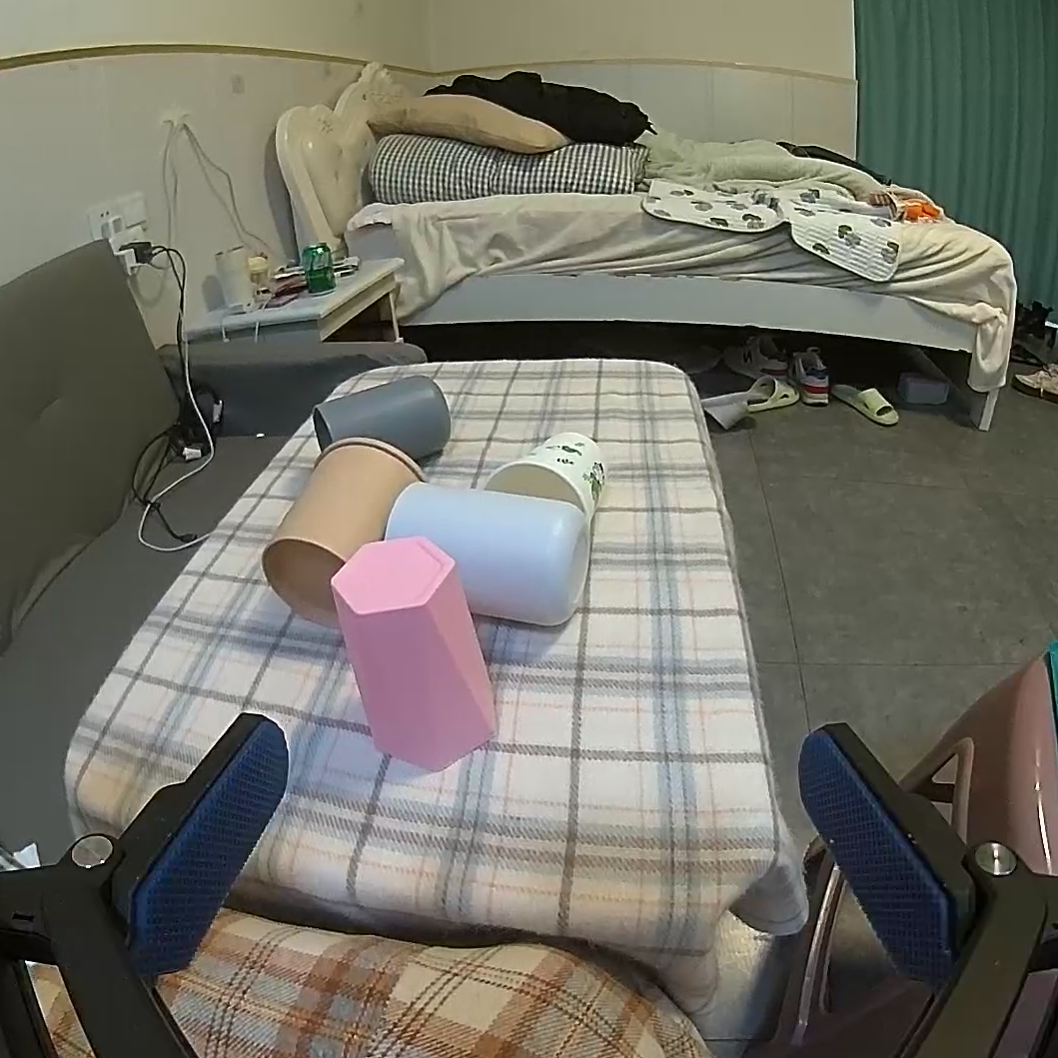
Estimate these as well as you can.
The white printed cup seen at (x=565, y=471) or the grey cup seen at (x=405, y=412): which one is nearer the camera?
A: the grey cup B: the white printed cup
B
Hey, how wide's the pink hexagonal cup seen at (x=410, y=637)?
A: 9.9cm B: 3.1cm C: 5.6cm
C
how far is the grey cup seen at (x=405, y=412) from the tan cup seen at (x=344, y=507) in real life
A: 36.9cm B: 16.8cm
B
